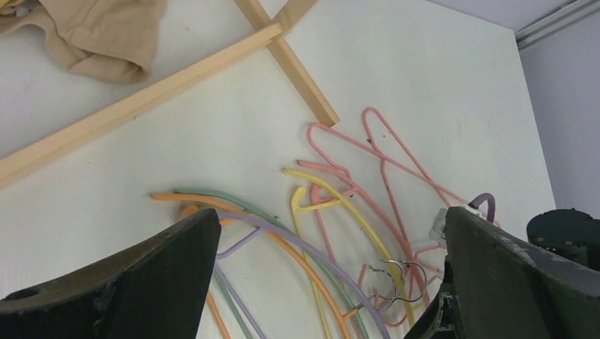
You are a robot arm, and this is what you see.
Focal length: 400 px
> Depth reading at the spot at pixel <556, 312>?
2.8 in
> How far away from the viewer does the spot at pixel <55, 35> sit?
14.7 in
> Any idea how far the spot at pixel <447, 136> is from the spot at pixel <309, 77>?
11.0 in
